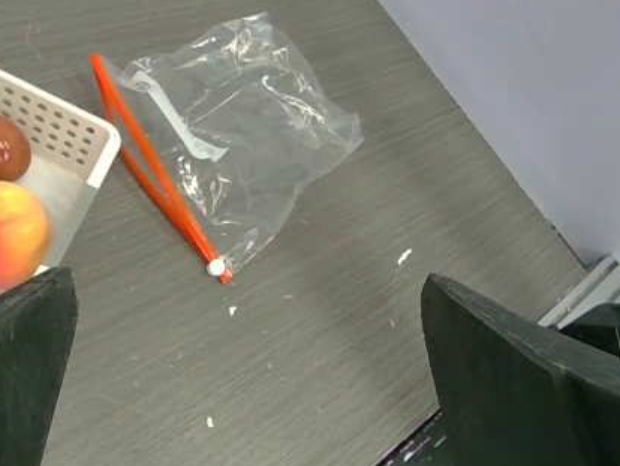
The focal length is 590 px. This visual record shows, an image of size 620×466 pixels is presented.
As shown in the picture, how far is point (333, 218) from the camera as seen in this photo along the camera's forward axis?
675mm

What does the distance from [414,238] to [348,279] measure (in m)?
0.121

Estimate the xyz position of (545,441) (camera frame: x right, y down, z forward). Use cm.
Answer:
(3.4, 3.1, 9.0)

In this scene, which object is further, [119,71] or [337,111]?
[337,111]

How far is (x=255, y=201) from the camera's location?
60.7cm

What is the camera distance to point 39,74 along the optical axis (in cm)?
57.2

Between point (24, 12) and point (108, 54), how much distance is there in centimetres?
9.8

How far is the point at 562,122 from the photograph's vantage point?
2.856 ft

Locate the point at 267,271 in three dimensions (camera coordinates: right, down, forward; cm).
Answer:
(-4.4, 3.9, 59.9)

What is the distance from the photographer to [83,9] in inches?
25.09

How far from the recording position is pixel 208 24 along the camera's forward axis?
722mm

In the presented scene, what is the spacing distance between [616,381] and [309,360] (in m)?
0.506

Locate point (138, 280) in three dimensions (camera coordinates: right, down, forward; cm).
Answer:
(-15.7, 4.4, 52.6)

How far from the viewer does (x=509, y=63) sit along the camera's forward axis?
0.888m

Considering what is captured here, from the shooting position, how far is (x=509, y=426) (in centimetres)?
10.2

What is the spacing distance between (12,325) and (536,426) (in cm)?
9.1

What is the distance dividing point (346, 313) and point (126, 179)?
265mm

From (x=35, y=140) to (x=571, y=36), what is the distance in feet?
2.305

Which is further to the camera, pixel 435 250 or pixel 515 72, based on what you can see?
pixel 515 72

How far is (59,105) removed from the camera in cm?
46.8

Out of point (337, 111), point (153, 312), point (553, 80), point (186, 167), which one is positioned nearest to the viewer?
point (153, 312)

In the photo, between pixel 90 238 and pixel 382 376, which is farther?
pixel 382 376

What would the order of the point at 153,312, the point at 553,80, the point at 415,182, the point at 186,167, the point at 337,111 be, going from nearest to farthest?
the point at 153,312 < the point at 186,167 < the point at 337,111 < the point at 415,182 < the point at 553,80
